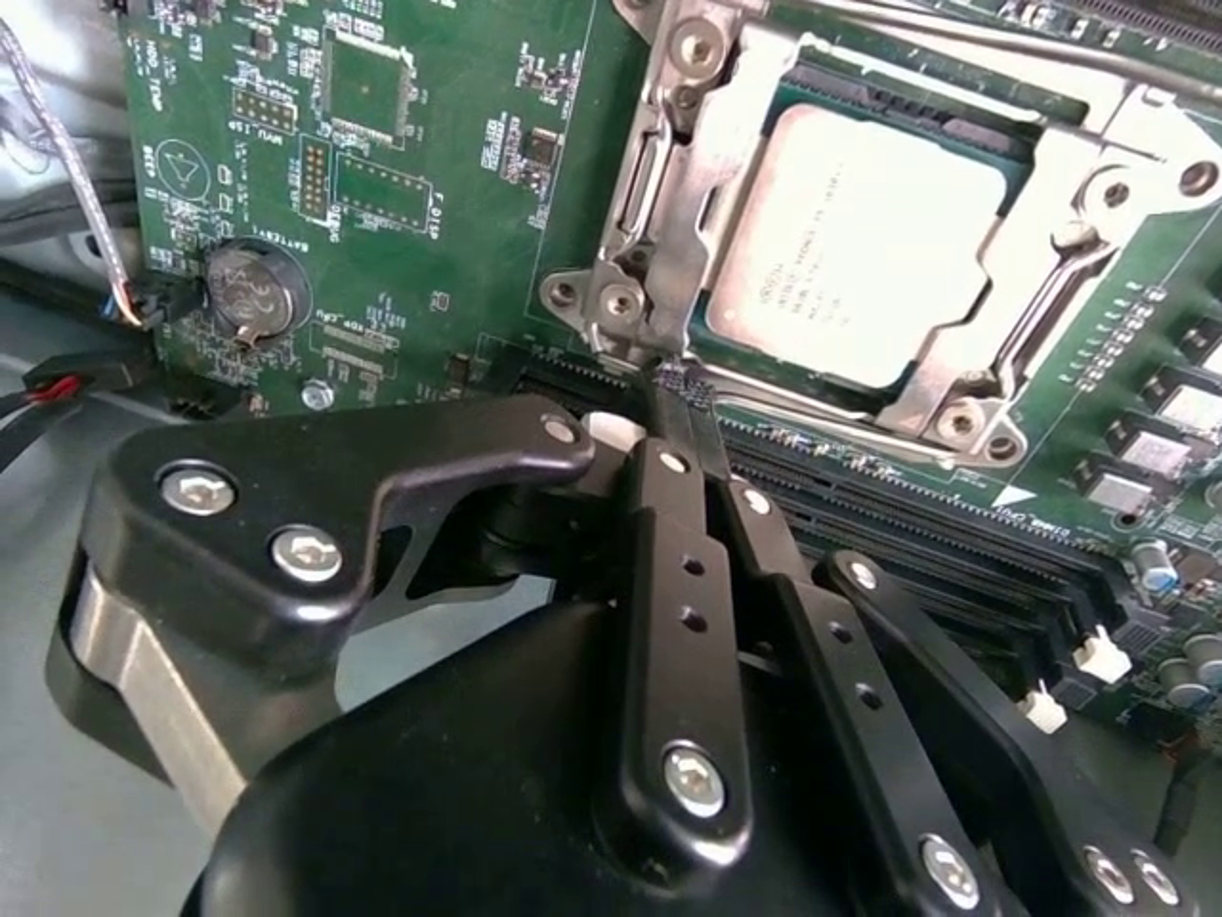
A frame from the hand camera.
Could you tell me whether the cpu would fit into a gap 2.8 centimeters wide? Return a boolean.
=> False
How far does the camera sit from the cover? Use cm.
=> 14.0 centimeters
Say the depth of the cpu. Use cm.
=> 12.8 centimeters
